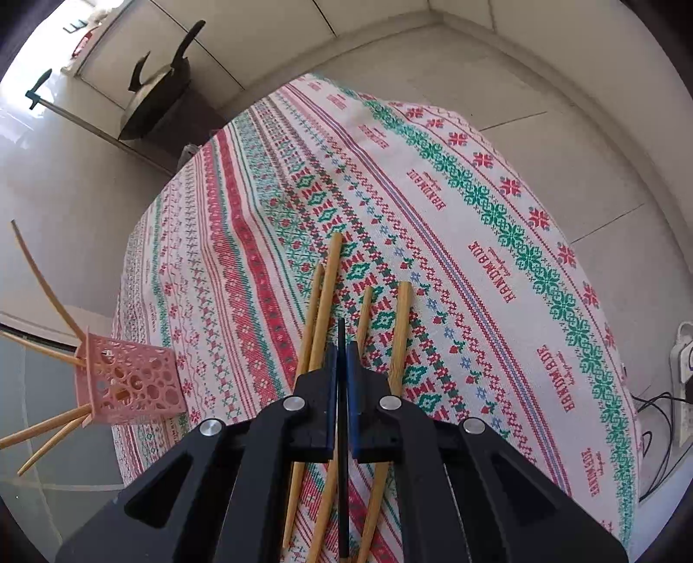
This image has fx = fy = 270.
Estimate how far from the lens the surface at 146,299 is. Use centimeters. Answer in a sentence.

By my estimate, the surface at 146,299 is 27.7cm from the camera.

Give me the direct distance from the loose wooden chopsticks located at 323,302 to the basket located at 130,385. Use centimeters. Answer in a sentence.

The 3D distance between the loose wooden chopsticks located at 323,302 and the basket located at 130,385 comes to 18.4cm.

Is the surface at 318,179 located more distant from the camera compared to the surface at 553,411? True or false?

true

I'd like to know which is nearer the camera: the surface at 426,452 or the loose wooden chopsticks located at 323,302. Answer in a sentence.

The surface at 426,452 and the loose wooden chopsticks located at 323,302 differ in depth, and the closer of them is the surface at 426,452.

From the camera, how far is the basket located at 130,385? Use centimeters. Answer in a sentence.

The range from the camera to the basket located at 130,385 is 16.3cm.

